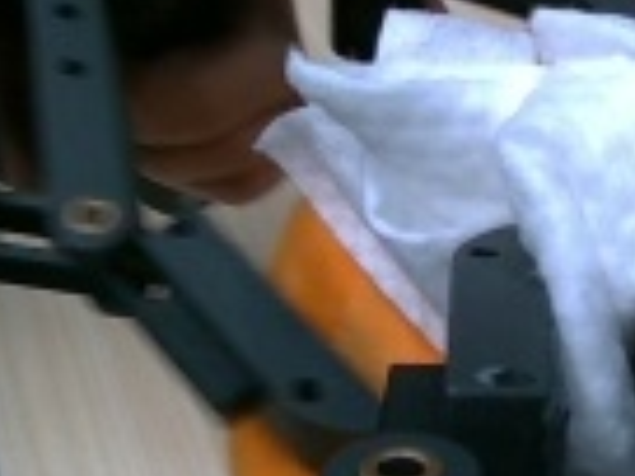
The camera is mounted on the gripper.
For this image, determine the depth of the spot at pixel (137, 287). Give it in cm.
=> about 13.7 centimetres
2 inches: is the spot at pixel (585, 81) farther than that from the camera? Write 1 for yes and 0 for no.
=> 1
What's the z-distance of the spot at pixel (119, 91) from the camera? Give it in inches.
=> about 5.8 inches
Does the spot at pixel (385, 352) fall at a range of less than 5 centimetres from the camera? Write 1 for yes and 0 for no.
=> 0
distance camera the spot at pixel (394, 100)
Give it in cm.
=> about 10.6 centimetres
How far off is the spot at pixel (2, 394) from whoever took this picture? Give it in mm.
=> about 305 millimetres
